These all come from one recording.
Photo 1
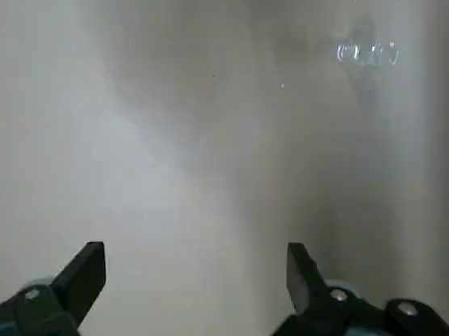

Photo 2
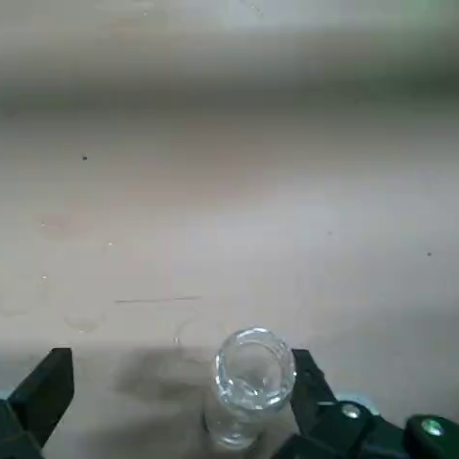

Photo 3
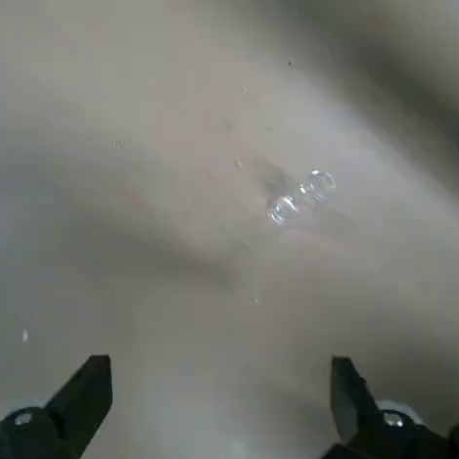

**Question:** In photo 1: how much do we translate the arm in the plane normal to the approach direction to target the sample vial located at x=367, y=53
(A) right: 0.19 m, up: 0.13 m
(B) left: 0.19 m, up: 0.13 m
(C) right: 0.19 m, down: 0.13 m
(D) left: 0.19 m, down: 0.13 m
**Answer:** A

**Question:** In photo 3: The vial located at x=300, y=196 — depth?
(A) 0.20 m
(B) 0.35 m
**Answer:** B

